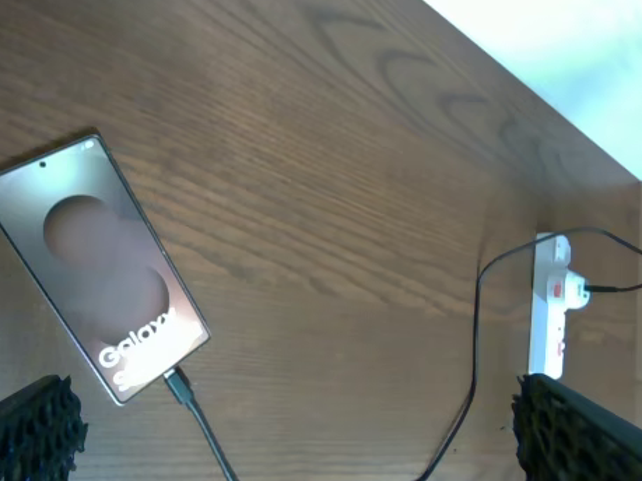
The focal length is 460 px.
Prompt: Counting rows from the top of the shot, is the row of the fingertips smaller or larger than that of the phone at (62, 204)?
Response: larger

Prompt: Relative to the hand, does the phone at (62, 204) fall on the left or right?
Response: left

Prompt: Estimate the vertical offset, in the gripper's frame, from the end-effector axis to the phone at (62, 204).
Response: down 2.9 cm

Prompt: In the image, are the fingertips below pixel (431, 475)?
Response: no

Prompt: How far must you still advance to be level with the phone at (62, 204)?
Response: approximately 18.9 cm

